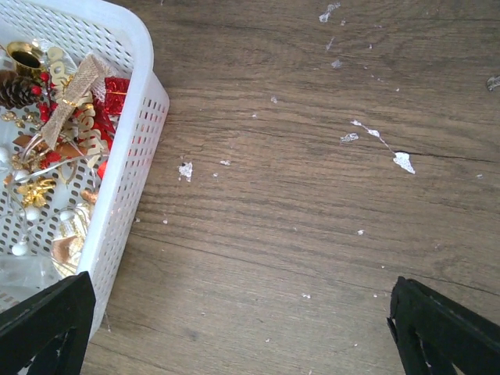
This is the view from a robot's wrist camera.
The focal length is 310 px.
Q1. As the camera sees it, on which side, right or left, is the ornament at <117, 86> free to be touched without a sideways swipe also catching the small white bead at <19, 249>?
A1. right

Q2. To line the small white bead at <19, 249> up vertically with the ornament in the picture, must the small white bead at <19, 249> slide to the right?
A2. yes

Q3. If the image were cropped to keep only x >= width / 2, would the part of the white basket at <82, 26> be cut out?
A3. yes

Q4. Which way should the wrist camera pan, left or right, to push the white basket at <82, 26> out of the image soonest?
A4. right

